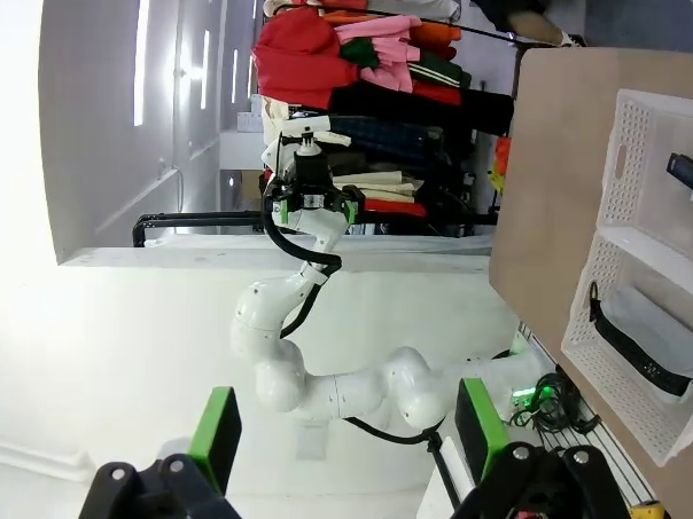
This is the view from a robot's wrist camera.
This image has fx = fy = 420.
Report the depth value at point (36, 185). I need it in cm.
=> 159.4
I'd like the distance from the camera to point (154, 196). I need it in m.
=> 3.228
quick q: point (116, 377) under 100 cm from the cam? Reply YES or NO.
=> NO
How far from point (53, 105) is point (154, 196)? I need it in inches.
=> 65.4
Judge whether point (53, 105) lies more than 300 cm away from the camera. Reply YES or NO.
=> NO
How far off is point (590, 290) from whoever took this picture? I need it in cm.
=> 51.6
